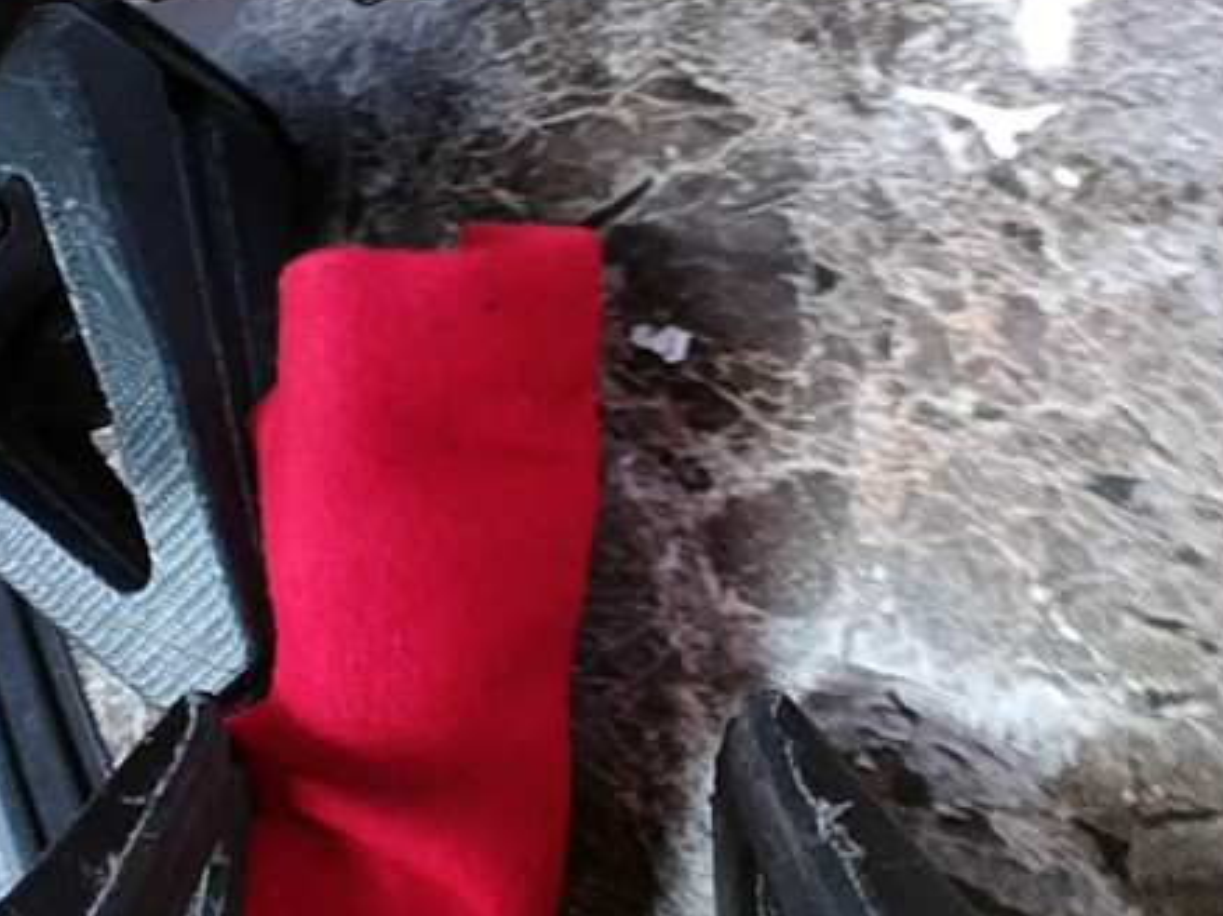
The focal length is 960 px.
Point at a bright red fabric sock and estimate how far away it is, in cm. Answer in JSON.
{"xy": [431, 417], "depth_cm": 8.3}
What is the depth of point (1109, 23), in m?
0.082
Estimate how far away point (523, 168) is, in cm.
13.5
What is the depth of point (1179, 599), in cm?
6.8
